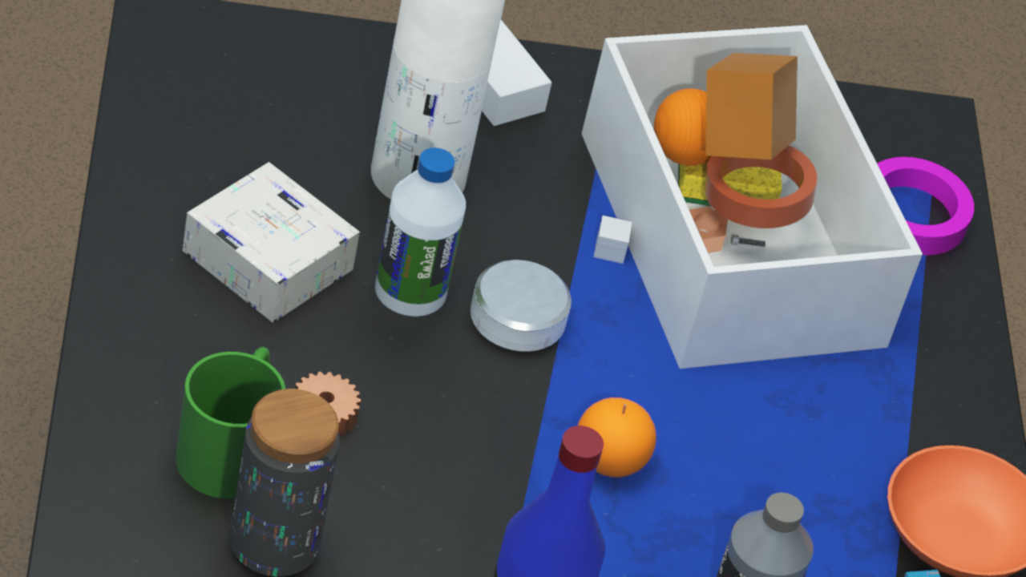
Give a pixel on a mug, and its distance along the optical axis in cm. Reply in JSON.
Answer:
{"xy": [220, 417], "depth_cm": 248.2}

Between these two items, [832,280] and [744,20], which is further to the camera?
[744,20]

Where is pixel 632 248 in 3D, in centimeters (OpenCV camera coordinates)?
(10.8, -3.7, 271.2)

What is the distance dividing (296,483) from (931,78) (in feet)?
6.160

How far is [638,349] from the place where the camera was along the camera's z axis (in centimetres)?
263.2

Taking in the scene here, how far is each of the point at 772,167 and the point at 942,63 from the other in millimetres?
1322

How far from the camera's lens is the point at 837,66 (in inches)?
156.20

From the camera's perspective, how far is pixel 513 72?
9.192 feet

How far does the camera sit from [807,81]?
278.3cm

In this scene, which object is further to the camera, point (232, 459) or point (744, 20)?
point (744, 20)

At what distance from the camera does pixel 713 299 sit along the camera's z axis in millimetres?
2566

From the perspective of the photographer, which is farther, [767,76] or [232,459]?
[767,76]

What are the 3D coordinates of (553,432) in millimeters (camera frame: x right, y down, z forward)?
(34, 122, 2547)

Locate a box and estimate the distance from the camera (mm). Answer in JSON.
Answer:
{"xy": [270, 241], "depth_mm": 2580}

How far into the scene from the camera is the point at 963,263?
2.779m

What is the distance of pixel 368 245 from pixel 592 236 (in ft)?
0.686

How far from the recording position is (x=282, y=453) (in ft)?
7.487

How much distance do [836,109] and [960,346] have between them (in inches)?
9.57

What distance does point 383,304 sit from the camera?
8.592ft
